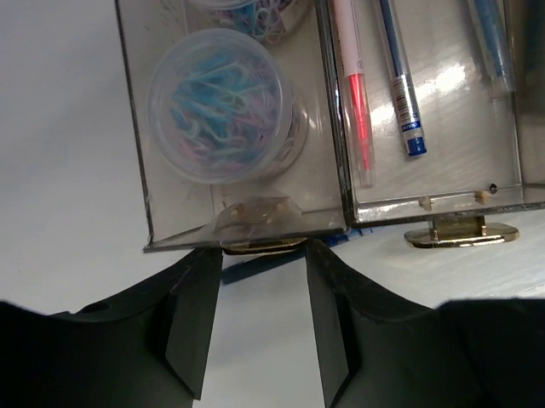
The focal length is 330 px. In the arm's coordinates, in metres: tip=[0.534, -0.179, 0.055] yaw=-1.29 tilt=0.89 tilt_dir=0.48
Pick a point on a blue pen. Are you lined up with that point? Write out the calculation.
Blue pen: at (487, 20)
Going straight down, the gripper lands at: (261, 245)
Gap right in the picture ≈ 0.097 m
Gap up in the picture ≈ 0.099 m
Picture right, in the arm's axes = (cos(yaw), sin(yaw)) = (cos(-1.29), sin(-1.29)) = (0.277, -0.961)
Picture up, in the arm's axes = (-sin(yaw), cos(yaw)) = (0.961, 0.277)
Move = gap right × picture right + gap up × picture up = 0.097 × (0.277, -0.961) + 0.099 × (0.961, 0.277) = (0.122, -0.066) m
New position = tip + move = (0.534, -0.179) + (0.122, -0.066) = (0.656, -0.245) m
Distance to move = √(0.122² + (-0.066)²) = 0.139 m
Lined up (within 0.02 m)? 0.139 ≥ 0.02, so no
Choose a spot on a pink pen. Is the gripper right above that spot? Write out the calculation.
Pink pen: at (345, 12)
Going straight down, the gripper lands at: (261, 245)
Gap right in the picture ≈ 0.036 m
Gap up in the picture ≈ 0.109 m
Picture right, in the arm's axes = (cos(yaw), sin(yaw)) = (cos(-1.29), sin(-1.29)) = (0.277, -0.961)
Picture up, in the arm's axes = (-sin(yaw), cos(yaw)) = (0.961, 0.277)
Move = gap right × picture right + gap up × picture up = 0.036 × (0.277, -0.961) + 0.109 × (0.961, 0.277) = (0.115, -0.004) m
New position = tip + move = (0.534, -0.179) + (0.115, -0.004) = (0.649, -0.183) m
Distance to move = √(0.115² + (-0.004)²) = 0.115 m
Lined up (within 0.02 m)? 0.115 ≥ 0.02, so no
